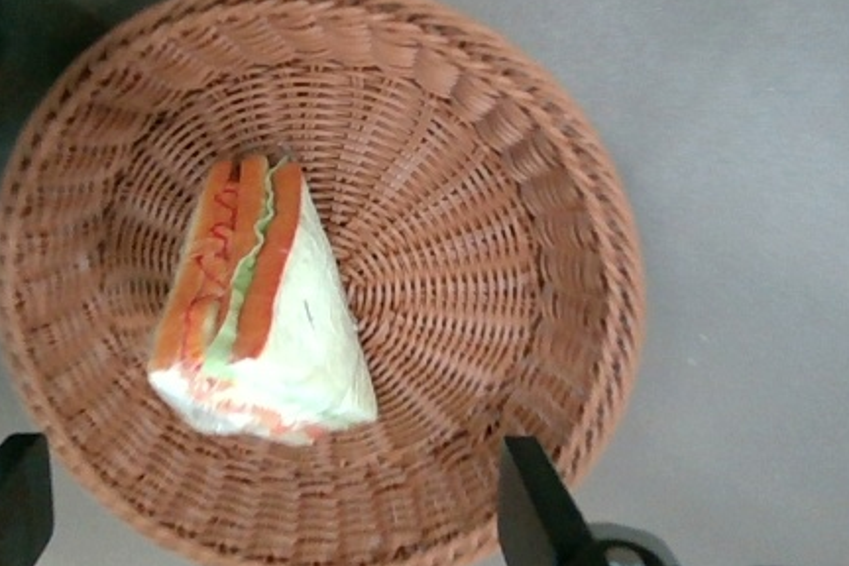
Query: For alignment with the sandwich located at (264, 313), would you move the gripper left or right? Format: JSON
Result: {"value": "left"}
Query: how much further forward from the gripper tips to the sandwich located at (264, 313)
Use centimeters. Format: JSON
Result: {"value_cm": 11.1}
